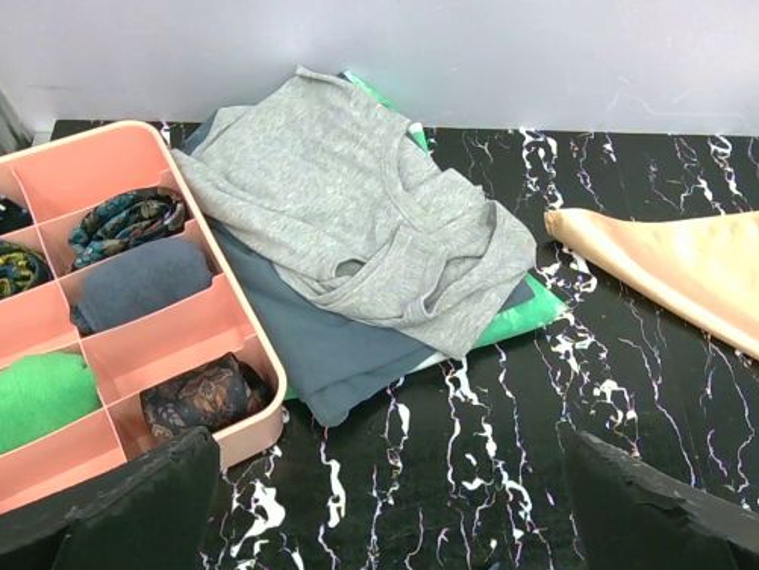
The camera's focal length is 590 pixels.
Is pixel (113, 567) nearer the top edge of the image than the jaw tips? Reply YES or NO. NO
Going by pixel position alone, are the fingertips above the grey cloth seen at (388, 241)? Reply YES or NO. NO
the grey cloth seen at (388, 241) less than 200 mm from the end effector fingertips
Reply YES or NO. NO
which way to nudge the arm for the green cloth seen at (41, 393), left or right Left
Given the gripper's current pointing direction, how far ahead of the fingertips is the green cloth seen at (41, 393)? About 155 mm
